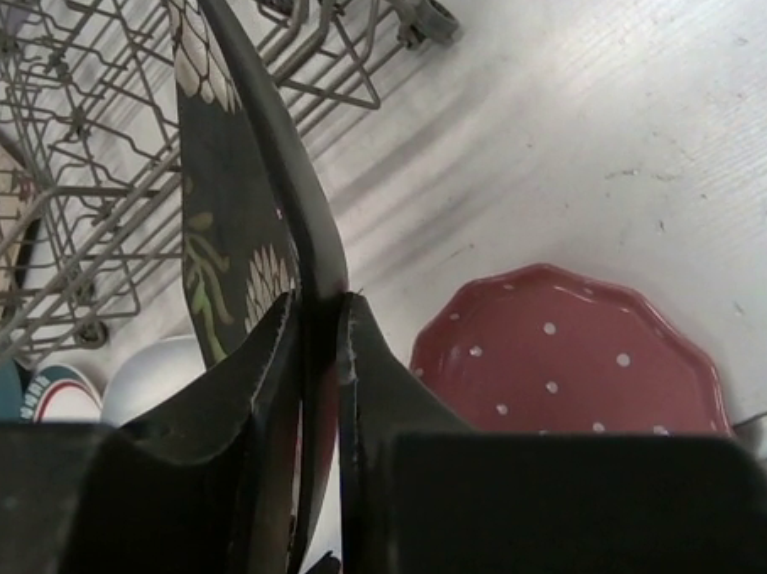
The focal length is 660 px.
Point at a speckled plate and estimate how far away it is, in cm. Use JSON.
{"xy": [536, 350], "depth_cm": 39.2}
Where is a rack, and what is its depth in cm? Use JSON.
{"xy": [9, 24], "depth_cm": 79.3}
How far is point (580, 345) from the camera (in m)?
0.376
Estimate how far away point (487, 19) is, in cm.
42.5
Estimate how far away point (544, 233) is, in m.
0.400
